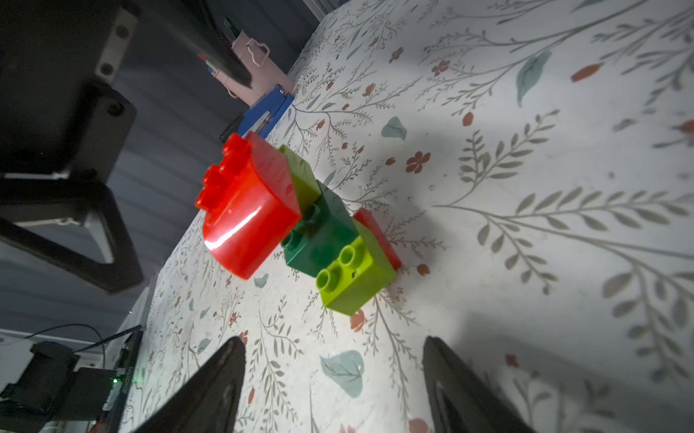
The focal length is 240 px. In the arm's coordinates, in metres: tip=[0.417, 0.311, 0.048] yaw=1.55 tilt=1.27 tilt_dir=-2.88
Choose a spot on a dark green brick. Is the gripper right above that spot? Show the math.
Dark green brick: at (319, 240)
Going straight down, the gripper lands at: (388, 366)
Error right in the picture ≈ 0.001 m
Error up in the picture ≈ 0.040 m
Picture right, in the arm's axes = (cos(yaw), sin(yaw)) = (cos(1.55), sin(1.55)) = (0.021, 1.000)
Picture up, in the arm's axes = (-sin(yaw), cos(yaw)) = (-1.000, 0.021)
Move = error right × picture right + error up × picture up = 0.001 × (0.021, 1.000) + 0.040 × (-1.000, 0.021) = (-0.040, 0.002) m
Goal = tip + move = (0.417, 0.311) + (-0.040, 0.002) = (0.377, 0.313) m
Distance to move = √((-0.040)² + 0.002²) = 0.040 m
Lined up (within 0.02 m)? 0.040 ≥ 0.02, so no
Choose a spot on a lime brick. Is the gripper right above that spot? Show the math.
Lime brick: at (357, 277)
Going straight down, the gripper lands at: (388, 366)
Error right in the picture ≈ 0.011 m, after correcting for the viewing angle (in raw pixels, the point is left of the landing spot)
Error up in the picture ≈ 0.025 m
Picture right, in the arm's axes = (cos(yaw), sin(yaw)) = (cos(1.55), sin(1.55)) = (0.021, 1.000)
Picture up, in the arm's axes = (-sin(yaw), cos(yaw)) = (-1.000, 0.021)
Move = error right × picture right + error up × picture up = 0.011 × (0.021, 1.000) + 0.025 × (-1.000, 0.021) = (-0.025, 0.012) m
Goal = tip + move = (0.417, 0.311) + (-0.025, 0.012) = (0.392, 0.323) m
Distance to move = √((-0.025)² + 0.012²) = 0.028 m
Lined up (within 0.02 m)? 0.028 ≥ 0.02, so no
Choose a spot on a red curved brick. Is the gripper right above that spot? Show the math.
Red curved brick: at (244, 209)
Going straight down, the gripper lands at: (388, 366)
Error right in the picture ≈ 0.007 m, after correcting for the viewing angle (in raw pixels, the point is left of the landing spot)
Error up in the picture ≈ 0.028 m
Picture right, in the arm's axes = (cos(yaw), sin(yaw)) = (cos(1.55), sin(1.55)) = (0.021, 1.000)
Picture up, in the arm's axes = (-sin(yaw), cos(yaw)) = (-1.000, 0.021)
Move = error right × picture right + error up × picture up = 0.007 × (0.021, 1.000) + 0.028 × (-1.000, 0.021) = (-0.028, 0.008) m
Goal = tip + move = (0.417, 0.311) + (-0.028, 0.008) = (0.389, 0.319) m
Distance to move = √((-0.028)² + 0.008²) = 0.029 m
Lined up (within 0.02 m)? 0.029 ≥ 0.02, so no
